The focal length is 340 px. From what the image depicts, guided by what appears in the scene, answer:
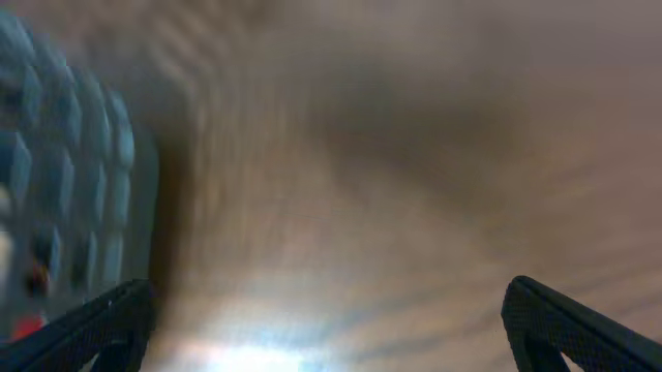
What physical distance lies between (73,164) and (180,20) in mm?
175

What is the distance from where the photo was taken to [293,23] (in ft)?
0.869

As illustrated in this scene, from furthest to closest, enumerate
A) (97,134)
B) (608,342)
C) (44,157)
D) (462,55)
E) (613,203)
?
1. (462,55)
2. (613,203)
3. (97,134)
4. (44,157)
5. (608,342)

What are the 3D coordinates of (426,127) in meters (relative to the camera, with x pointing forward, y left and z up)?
(0.233, -0.069, 0.040)

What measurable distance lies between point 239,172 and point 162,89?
0.099 meters

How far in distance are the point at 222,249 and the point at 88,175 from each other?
95 millimetres

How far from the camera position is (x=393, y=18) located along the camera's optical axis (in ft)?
0.830

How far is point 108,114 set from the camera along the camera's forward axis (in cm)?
19.2

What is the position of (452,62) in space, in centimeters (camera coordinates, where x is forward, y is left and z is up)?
(24.0, -8.9, 8.8)

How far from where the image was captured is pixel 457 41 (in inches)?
9.53

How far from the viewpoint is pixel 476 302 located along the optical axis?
206mm

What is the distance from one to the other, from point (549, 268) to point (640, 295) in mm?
50

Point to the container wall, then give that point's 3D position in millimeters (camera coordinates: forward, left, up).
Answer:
[62, 196], at (155, 124, -6)

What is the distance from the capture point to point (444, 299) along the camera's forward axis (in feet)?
0.686

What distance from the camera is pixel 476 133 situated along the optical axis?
22.7 centimetres

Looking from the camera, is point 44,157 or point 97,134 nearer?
point 44,157

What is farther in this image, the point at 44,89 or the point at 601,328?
the point at 44,89

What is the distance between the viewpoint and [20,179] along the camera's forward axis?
0.135 metres
